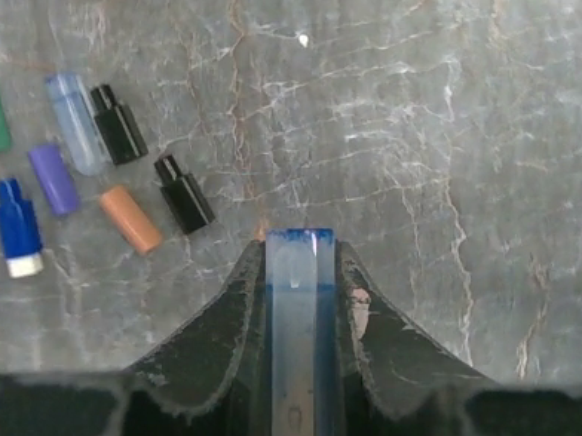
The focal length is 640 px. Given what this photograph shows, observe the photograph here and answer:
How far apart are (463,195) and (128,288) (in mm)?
152

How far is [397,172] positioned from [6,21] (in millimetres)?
178

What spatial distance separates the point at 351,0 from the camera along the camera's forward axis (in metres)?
0.26

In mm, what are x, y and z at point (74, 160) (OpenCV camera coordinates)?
(-90, -24, 271)

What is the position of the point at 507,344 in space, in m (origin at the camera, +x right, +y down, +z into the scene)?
(0.095, 0.056, 0.283)

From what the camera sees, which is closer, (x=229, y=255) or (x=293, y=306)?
(x=293, y=306)

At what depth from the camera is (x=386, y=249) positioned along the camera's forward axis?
0.912 ft

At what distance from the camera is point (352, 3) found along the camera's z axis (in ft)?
0.86

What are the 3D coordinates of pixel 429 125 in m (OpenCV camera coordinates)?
(0.059, -0.039, 0.268)

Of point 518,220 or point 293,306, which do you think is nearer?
point 293,306

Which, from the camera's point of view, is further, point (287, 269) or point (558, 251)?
point (558, 251)

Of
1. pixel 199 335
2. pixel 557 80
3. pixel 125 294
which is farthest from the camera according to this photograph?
pixel 125 294

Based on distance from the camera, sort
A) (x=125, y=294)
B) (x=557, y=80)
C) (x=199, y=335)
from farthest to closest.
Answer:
(x=125, y=294) > (x=557, y=80) > (x=199, y=335)

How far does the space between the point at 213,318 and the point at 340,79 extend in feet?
0.61

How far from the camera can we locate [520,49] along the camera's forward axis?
10.27 inches

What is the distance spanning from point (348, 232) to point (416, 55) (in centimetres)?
8.0

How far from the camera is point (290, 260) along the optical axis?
10.4 centimetres

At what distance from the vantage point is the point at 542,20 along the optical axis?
25.8 cm

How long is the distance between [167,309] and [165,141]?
7.4 centimetres

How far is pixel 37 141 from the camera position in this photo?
278mm

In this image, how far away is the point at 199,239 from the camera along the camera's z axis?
11.09 inches

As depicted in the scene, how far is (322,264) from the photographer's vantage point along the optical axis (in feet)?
0.34

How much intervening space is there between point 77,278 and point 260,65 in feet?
0.40
